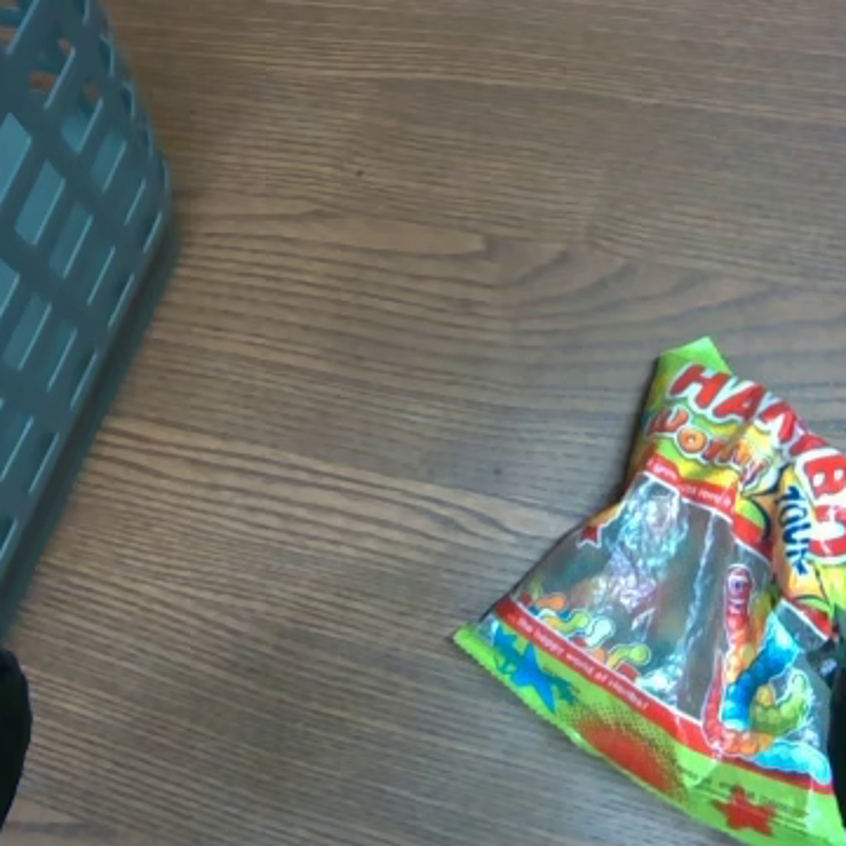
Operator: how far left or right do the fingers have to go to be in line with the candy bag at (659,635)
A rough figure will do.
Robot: Just about 8 centimetres to the right.
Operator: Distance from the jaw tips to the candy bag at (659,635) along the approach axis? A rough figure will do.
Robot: 14 centimetres ahead.
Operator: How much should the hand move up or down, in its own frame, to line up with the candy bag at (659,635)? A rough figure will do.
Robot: Go 11 centimetres down.
